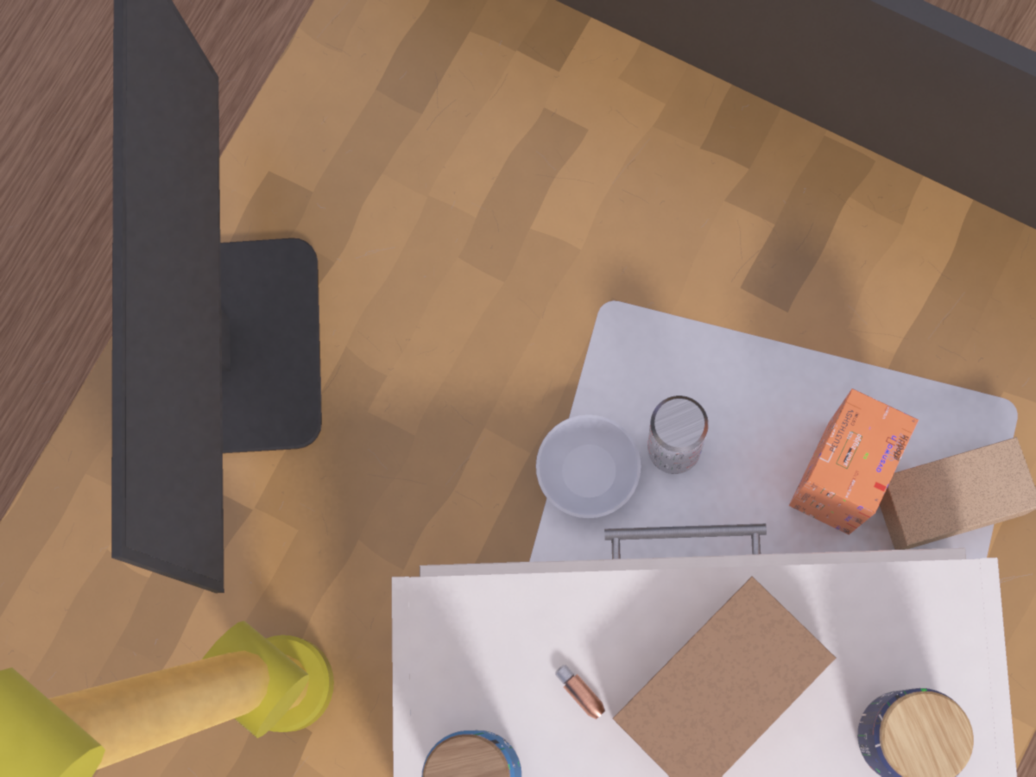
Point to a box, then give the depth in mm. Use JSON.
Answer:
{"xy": [957, 495], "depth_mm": 1496}

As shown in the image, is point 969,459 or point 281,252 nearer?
point 969,459

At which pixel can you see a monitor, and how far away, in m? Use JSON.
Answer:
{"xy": [186, 314], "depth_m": 1.417}

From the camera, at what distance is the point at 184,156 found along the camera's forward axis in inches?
56.92

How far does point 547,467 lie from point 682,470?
132mm

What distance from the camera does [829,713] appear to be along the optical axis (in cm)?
136.2

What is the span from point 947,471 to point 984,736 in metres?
0.26

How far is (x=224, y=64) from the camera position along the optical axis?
270.2 centimetres

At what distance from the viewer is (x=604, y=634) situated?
1.39 meters

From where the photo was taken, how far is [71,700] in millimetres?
1031

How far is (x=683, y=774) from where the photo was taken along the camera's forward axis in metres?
1.30

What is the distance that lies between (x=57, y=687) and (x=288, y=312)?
0.43 m

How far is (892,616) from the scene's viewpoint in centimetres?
137.6

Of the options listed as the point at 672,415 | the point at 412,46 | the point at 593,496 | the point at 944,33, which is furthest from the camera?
the point at 412,46

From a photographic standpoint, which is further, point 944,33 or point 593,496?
point 593,496

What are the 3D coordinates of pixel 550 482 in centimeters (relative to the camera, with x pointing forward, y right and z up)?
(157.2, 3.2, -9.2)

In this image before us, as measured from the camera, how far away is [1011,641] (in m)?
1.53

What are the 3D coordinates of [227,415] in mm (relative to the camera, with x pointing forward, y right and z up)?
(1612, -292, -27)

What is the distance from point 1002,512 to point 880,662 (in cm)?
22.1
